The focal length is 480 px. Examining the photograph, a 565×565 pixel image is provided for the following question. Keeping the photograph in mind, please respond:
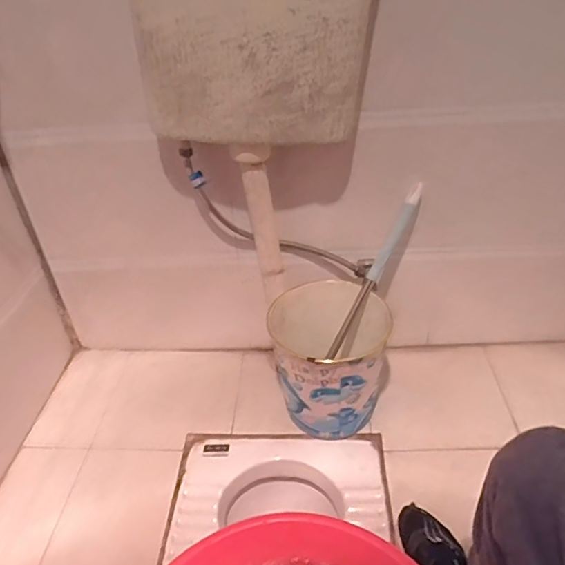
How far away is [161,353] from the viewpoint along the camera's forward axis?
131.2cm

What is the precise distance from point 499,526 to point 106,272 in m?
1.01

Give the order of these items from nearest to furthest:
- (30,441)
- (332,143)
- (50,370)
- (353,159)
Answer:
(332,143)
(353,159)
(30,441)
(50,370)

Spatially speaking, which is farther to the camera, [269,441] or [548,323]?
[548,323]

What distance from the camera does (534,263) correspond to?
114.3 cm

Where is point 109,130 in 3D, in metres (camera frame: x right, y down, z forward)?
(-0.352, -0.310, 0.983)

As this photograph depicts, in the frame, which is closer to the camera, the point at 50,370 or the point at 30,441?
the point at 30,441

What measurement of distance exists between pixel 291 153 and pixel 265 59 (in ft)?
0.59

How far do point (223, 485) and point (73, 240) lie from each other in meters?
0.66

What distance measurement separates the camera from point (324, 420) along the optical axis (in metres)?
1.01

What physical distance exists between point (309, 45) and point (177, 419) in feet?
2.76

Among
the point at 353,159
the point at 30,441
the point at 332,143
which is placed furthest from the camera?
the point at 30,441

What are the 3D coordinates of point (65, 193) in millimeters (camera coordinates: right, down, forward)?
(-481, -199, 1072)

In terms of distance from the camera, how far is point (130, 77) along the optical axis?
0.92m

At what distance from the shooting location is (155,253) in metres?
1.17

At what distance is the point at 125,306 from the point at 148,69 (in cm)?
64.0

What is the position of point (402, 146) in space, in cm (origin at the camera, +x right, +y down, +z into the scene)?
(23.7, -26.9, 95.6)

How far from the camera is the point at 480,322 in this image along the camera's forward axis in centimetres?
128.8

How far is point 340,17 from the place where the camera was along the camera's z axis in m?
0.74

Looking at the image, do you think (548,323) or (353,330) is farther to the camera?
(548,323)

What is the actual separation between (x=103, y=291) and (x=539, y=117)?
1.08 m

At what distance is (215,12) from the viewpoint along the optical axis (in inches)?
28.58

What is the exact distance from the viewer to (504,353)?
4.064 ft
